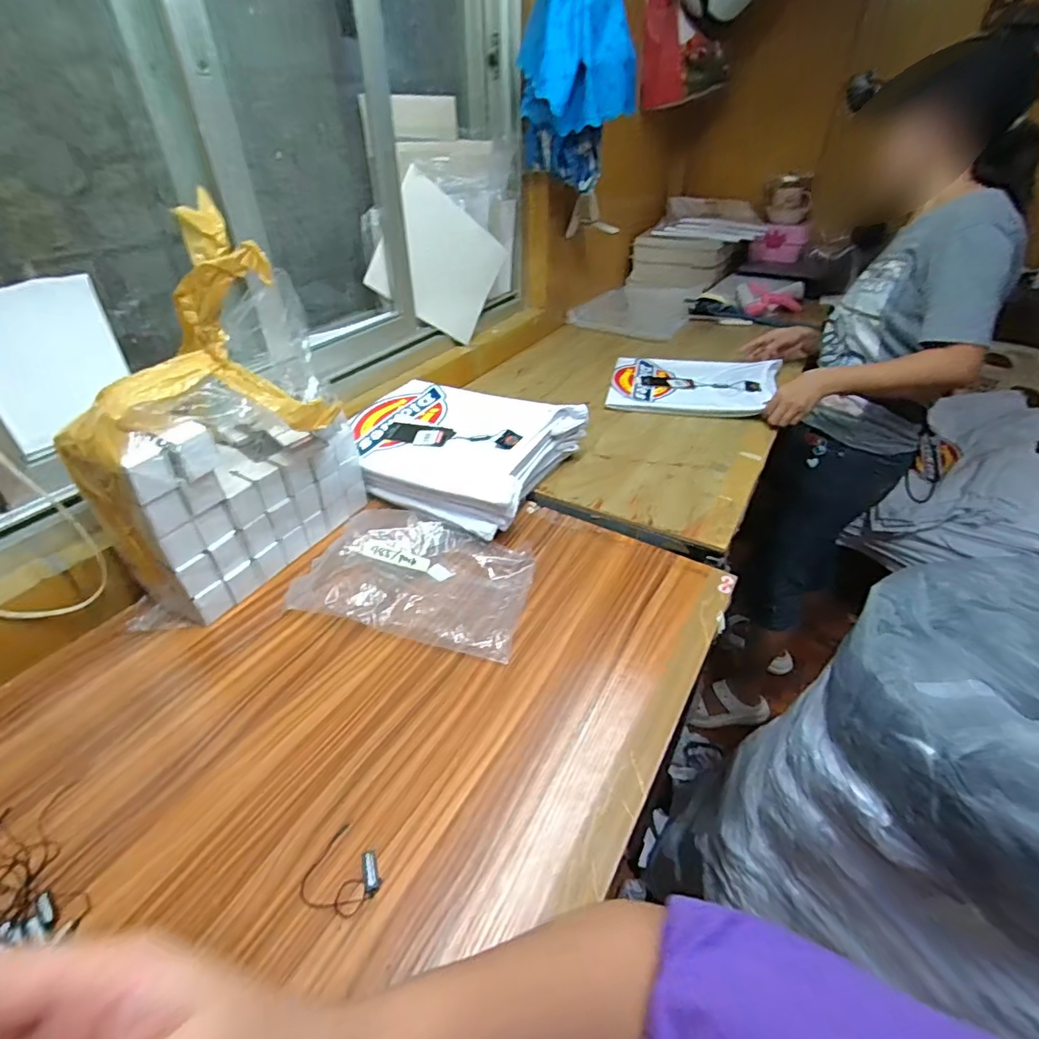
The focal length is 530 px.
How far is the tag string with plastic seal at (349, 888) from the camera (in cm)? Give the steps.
Edge pixels: (351, 826), (298, 895)
Physical span: about 6.7 cm
Span in the image = sqrt((351 - 298)^2 + (895 - 826)^2) = 87 px
Depth = focal length * physical span / span in the image = 530 * 6.7 / 87 = 40.8 cm
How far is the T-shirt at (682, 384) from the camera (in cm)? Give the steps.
Edge pixels: (609, 387), (776, 389)
Physical span: about 34.7 cm
Span in the image = sqrt((776 - 609)^2 + (389 - 387)^2) = 167 px
Depth = focal length * physical span / span in the image = 530 * 34.7 / 167 = 110.1 cm
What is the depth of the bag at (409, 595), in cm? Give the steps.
Edge pixels: (295, 580), (514, 637)
Physical span: about 28.0 cm
Span in the image = sqrt((514 - 295)^2 + (637 - 580)^2) = 226 px
Depth = focal length * physical span / span in the image = 530 * 28.0 / 226 = 65.7 cm
